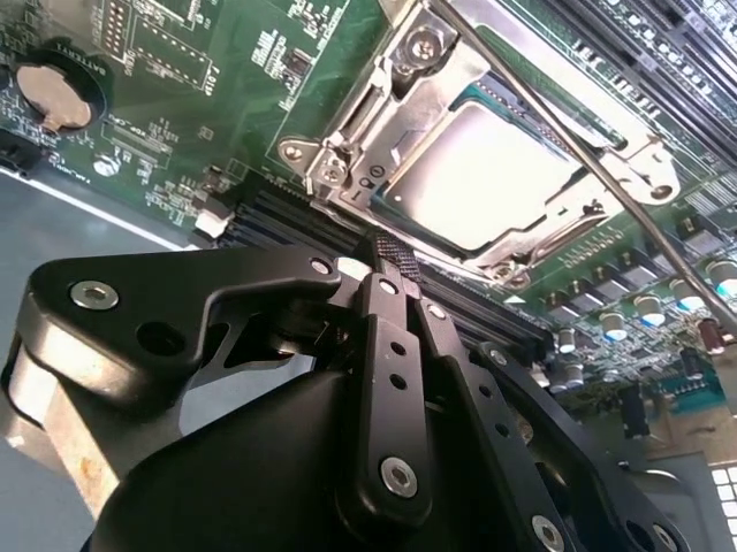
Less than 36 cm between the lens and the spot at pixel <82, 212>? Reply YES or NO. YES
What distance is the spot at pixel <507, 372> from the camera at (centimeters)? approximately 11.3 cm
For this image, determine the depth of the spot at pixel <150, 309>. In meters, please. approximately 0.073 m
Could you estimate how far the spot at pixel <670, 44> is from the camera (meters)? approximately 0.098 m
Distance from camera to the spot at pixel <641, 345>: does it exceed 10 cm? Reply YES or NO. YES
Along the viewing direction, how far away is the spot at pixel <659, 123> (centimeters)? approximately 11.4 cm
